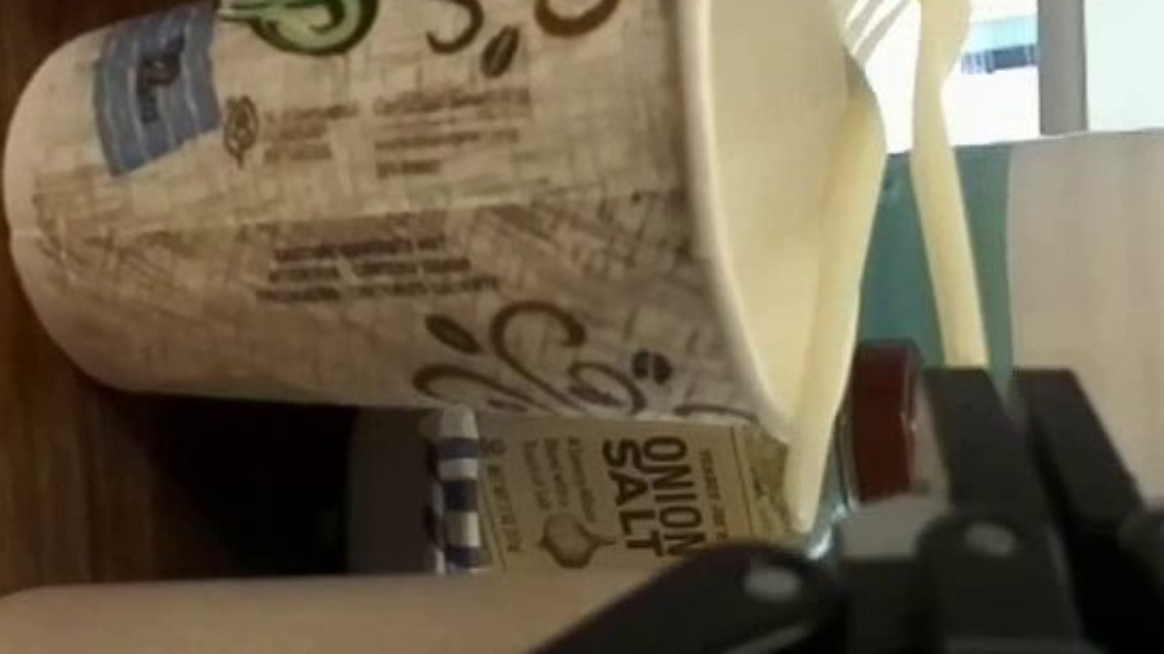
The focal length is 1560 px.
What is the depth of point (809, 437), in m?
0.22
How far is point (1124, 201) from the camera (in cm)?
41.3
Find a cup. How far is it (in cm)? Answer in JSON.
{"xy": [418, 180], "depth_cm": 21.0}
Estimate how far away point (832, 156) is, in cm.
25.6
